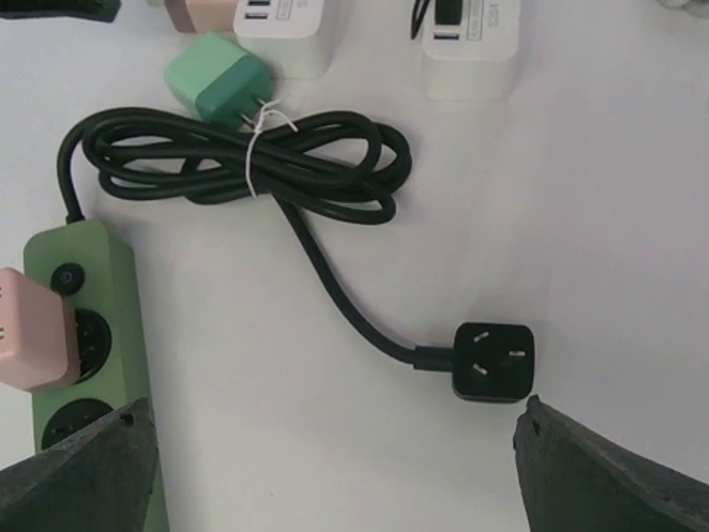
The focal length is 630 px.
Input: With left and right reversed by mistake, which of the plug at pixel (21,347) or the adapter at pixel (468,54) would be picked as 'the one on the left'?
Output: The adapter
Input: Which way would you flick the green power strip, left or right from the camera's view, to shrink its gap to the adapter?
Output: Right
Input: Starting a slow upward pan at the bottom of the picture, which would a viewer see before the other: the adapter or the green power strip?
Output: The green power strip
Input: Measuring in pixels up from the bottom edge of the photo, is the adapter at a lesser height than the green power strip?
Output: No
Input: Which side of the image, right or left, is nearer to the plug?
Output: Left
Input: Suppose the lens faces south horizontally: is the green power strip more to the east or west of the image centre?
Output: East
